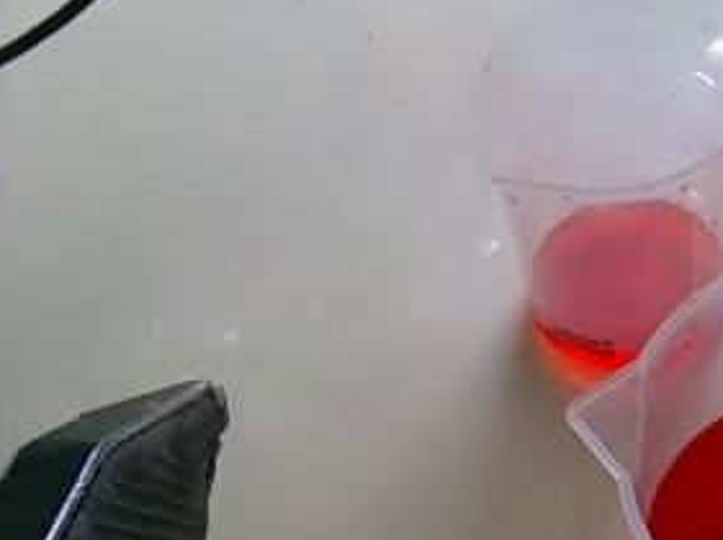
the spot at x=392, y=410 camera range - 32.5 cm
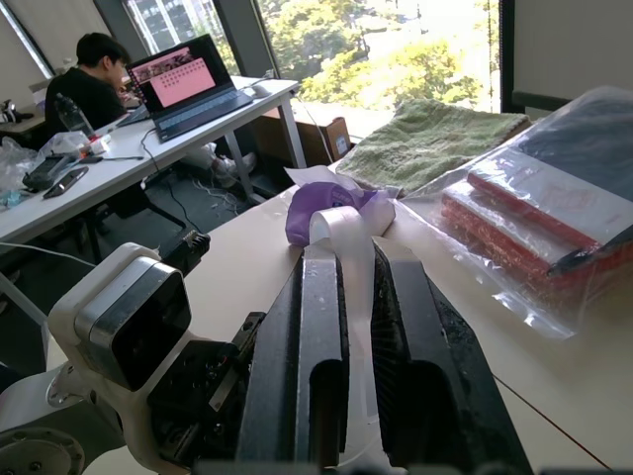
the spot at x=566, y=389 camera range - 30.0 cm
